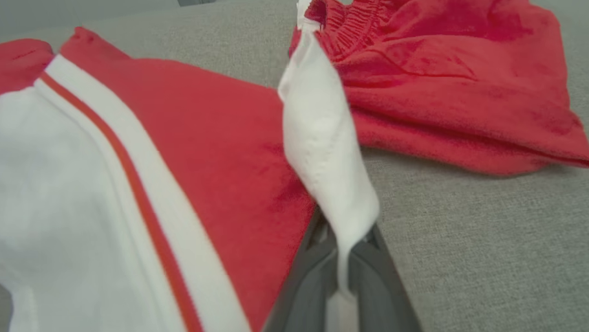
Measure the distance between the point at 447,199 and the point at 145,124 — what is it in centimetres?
15.9

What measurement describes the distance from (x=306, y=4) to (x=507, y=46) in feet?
0.455

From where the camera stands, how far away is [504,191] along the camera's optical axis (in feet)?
0.471

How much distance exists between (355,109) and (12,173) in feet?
0.562

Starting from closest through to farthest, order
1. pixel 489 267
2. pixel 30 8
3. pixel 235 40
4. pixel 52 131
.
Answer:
1. pixel 489 267
2. pixel 52 131
3. pixel 235 40
4. pixel 30 8

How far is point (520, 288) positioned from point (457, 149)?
0.068 metres

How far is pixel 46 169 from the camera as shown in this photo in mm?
163

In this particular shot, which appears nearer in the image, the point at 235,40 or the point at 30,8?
the point at 235,40

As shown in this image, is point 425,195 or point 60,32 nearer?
point 425,195

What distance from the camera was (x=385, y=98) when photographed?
0.513ft

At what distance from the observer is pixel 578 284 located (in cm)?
11.3

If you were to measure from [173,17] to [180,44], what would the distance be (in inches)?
2.05

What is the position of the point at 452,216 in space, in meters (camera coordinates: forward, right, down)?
(0.139, 0.073, 0.023)

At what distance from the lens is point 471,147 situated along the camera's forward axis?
0.482 ft

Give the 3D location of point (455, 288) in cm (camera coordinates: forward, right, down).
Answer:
(11.9, 6.6, 5.0)

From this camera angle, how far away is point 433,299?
4.65 inches

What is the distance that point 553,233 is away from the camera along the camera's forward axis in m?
0.128

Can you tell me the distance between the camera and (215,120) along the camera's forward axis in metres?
0.177

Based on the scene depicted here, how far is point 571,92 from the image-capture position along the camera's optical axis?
18.9 centimetres

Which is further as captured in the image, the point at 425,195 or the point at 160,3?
the point at 160,3

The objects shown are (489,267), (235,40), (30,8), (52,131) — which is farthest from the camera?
(30,8)

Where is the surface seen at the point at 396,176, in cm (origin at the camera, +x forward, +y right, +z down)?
(15.5, 5.1, 0.5)
